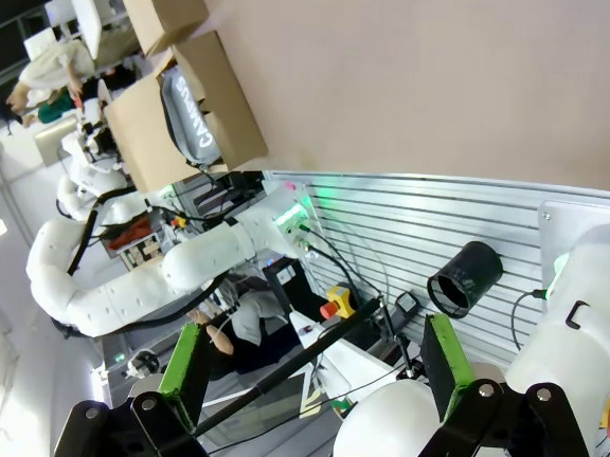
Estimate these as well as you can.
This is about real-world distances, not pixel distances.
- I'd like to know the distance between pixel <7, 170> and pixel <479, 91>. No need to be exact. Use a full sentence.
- Pixel <7, 170> and pixel <479, 91> are 6296 millimetres apart.
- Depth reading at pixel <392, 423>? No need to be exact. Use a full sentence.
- From the lens, pixel <392, 423> is about 261 millimetres away.
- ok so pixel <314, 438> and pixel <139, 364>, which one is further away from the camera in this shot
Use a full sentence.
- Measured from the camera, the farther of pixel <314, 438> and pixel <139, 364> is pixel <314, 438>.
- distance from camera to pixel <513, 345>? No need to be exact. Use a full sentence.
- By my estimate, pixel <513, 345> is 599 millimetres from the camera.
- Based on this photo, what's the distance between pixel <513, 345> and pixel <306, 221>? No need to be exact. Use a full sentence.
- Pixel <513, 345> and pixel <306, 221> are 574 millimetres apart.
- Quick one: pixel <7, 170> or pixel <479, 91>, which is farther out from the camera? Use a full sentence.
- Seen from the camera, of pixel <479, 91> and pixel <7, 170> the further one is pixel <7, 170>.
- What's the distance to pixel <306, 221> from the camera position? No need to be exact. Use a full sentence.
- The depth of pixel <306, 221> is 978 millimetres.
